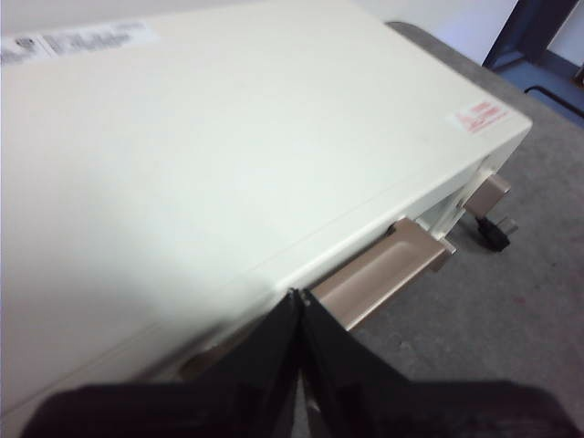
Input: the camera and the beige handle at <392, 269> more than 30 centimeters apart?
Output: no
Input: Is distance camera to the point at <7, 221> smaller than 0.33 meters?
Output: yes
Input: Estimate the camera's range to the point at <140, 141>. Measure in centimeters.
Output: 19.8 centimeters
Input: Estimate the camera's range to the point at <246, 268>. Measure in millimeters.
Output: 162 millimeters
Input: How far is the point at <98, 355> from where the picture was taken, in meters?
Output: 0.131 meters
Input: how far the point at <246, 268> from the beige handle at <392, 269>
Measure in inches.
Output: 2.8 inches
